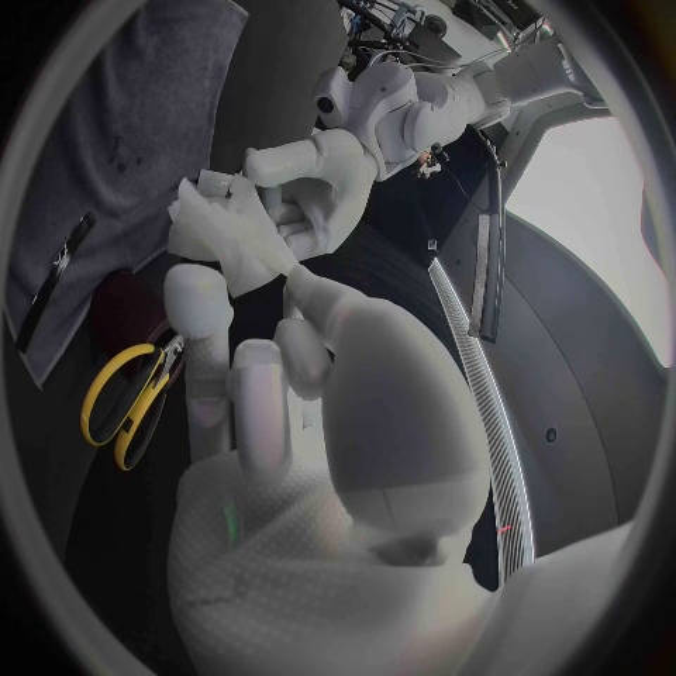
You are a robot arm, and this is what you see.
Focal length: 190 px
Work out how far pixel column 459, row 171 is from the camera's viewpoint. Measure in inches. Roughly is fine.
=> 65
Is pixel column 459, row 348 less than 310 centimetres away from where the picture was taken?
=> Yep
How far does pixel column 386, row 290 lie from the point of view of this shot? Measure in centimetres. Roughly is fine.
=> 144
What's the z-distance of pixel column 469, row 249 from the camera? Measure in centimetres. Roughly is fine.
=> 159
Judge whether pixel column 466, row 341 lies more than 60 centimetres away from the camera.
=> Yep
